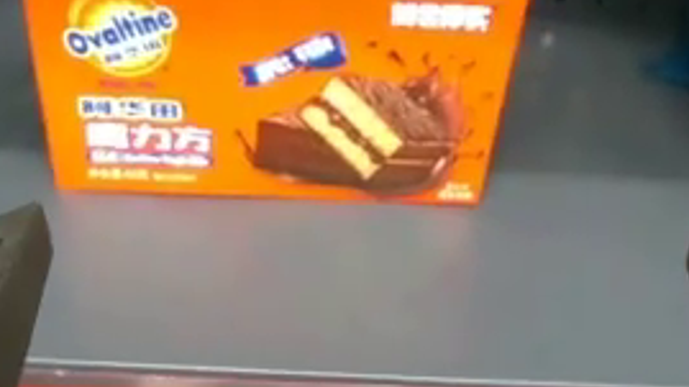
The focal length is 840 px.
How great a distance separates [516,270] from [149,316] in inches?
5.66

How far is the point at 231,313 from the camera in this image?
296 millimetres

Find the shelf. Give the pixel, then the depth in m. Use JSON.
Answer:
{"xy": [603, 275], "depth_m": 0.338}

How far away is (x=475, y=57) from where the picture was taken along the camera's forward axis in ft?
1.082

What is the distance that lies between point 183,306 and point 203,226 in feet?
0.152

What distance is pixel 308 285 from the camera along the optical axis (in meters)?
0.313

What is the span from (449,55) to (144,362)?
0.161 meters

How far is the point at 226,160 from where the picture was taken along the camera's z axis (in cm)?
34.1

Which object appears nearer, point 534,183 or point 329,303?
point 329,303

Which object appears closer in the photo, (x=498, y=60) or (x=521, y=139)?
(x=498, y=60)

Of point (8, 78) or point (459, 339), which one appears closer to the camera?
point (459, 339)

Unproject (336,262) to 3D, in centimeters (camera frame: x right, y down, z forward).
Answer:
(-0.3, 2.7, 32.6)

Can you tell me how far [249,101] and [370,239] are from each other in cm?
7.3

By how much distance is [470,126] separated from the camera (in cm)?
34.7

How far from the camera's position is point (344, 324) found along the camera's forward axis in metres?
0.298

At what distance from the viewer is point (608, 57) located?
504 mm

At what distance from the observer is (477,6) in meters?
0.318

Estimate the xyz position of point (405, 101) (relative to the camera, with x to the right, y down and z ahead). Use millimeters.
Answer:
(24, -36, 337)
